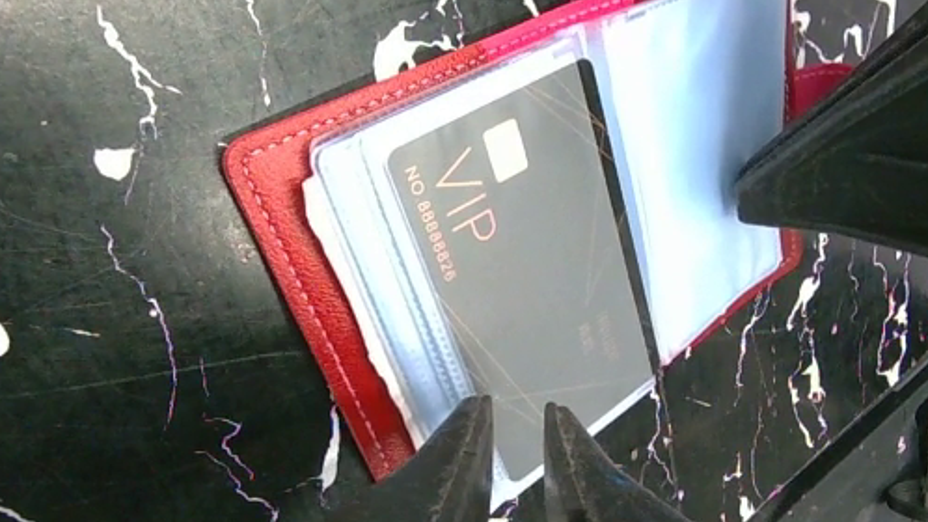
Input: Tell me the distance from the camera to the dark VIP card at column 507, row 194. Report lengths in cm. Return JSON.
Output: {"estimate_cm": 16.5}
Input: Is the arm lined up on the dark VIP card, give or take 0.9 centimetres? Return JSON.
Output: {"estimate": false}
